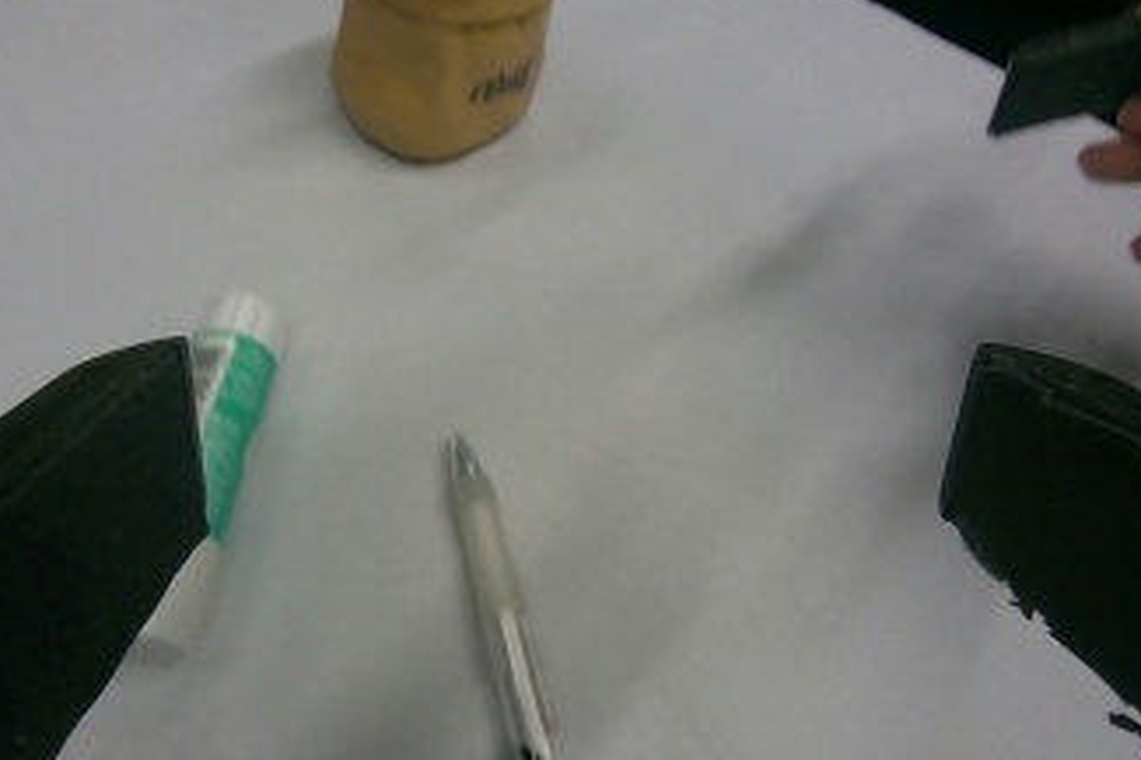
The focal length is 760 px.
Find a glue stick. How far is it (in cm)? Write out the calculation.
Location: (239, 334)
Edges: (182, 654), (244, 295)
Span in the image = √((244 - 182)² + (654 - 295)²) = 364 px
Real span ≈ 9.4 cm
Depth = focal length · real span / span in the image = 760 · 9.4 / 364 = 19.6 cm
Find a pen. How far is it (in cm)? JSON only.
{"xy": [477, 509], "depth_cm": 21.0}
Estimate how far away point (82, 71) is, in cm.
29.9
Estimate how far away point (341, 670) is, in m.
0.18
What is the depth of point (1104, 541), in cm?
6.7
